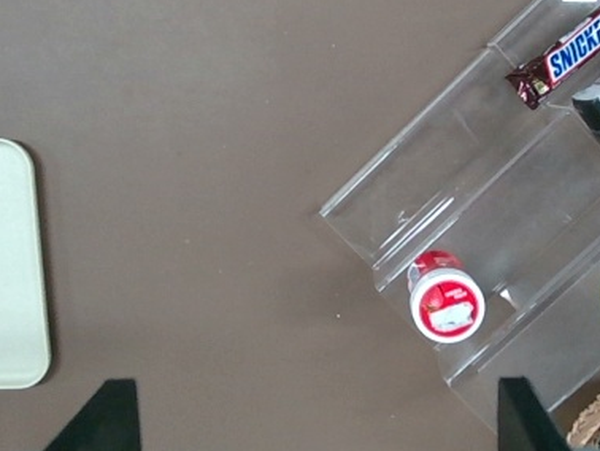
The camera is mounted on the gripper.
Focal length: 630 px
Prompt: Find the distance between the surface at (269, 238) and the camera.
Response: around 627 millimetres

Prompt: Measure how far the surface at (257, 208) and the surface at (205, 408) are from each other.
Response: around 212 millimetres

Prompt: Distance of the surface at (415, 404) from camera < 1000 millimetres?
Response: yes

Prompt: The surface at (329, 137) and the surface at (235, 175): distance?
Response: around 98 millimetres

